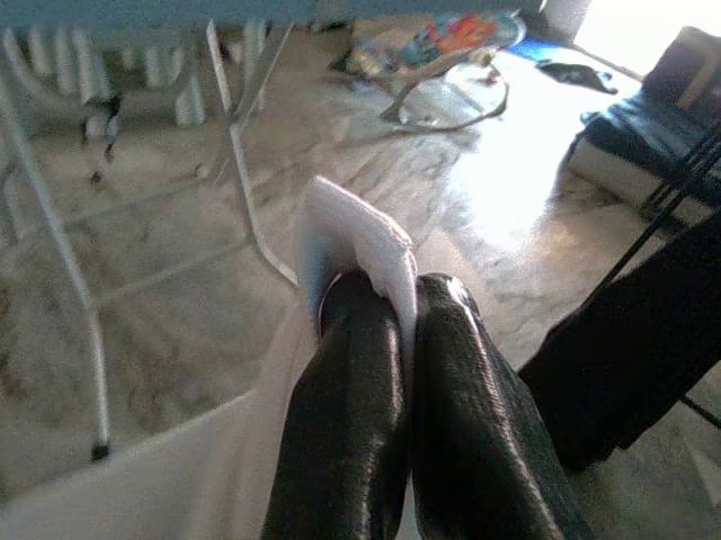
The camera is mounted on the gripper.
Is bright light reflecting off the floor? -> Yes, there is a bright reflection on the floor.
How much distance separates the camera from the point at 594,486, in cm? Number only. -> 87.2
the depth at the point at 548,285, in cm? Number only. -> 123.5
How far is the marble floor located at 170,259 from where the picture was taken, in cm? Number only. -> 99.1
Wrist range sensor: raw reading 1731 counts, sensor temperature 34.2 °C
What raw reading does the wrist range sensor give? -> 1731 counts
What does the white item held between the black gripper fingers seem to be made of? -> Fabric
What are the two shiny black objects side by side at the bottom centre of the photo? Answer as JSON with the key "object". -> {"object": "gripper fingers"}
